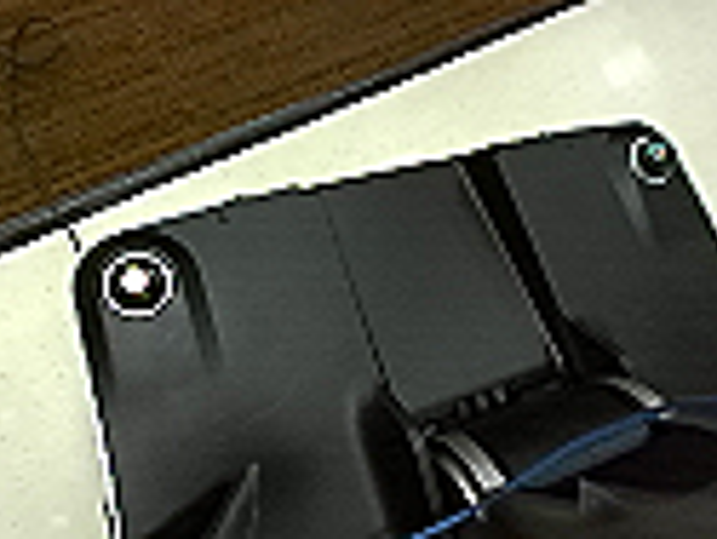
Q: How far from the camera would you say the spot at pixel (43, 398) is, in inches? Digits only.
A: 24.5
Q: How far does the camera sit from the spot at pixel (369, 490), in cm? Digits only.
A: 40.1
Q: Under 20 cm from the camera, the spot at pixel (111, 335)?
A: no
